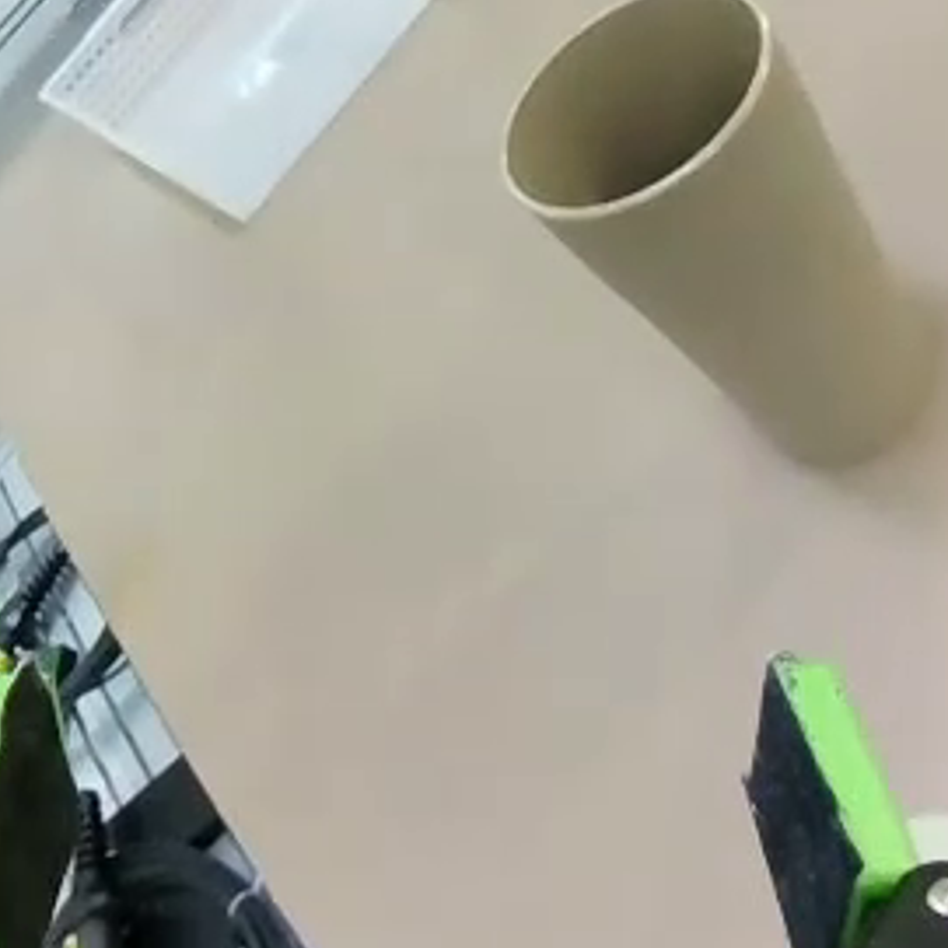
the cup z-depth: 323 millimetres
width of the cup: 73 millimetres
